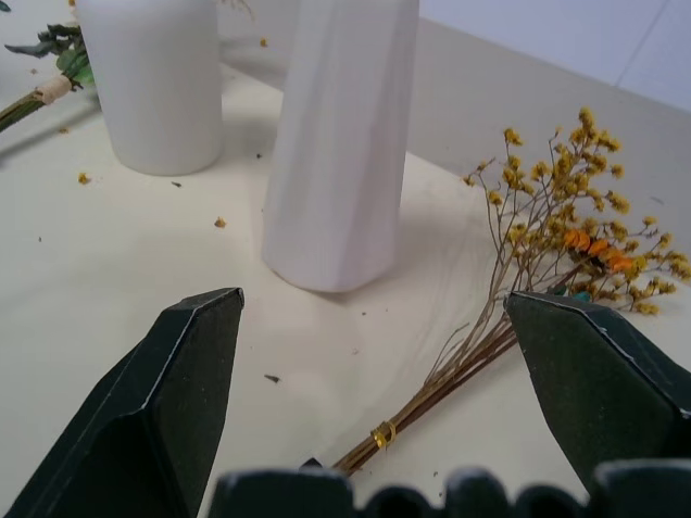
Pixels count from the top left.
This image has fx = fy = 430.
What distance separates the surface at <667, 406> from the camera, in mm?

I'd say 59 mm.

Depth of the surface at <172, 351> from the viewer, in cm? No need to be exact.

It's 7 cm away.

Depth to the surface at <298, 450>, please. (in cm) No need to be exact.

About 18 cm from the camera.

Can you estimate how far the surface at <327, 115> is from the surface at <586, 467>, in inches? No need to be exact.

About 6 in.

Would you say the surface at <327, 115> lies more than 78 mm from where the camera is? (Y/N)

Y

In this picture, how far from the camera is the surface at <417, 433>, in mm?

Approximately 192 mm.

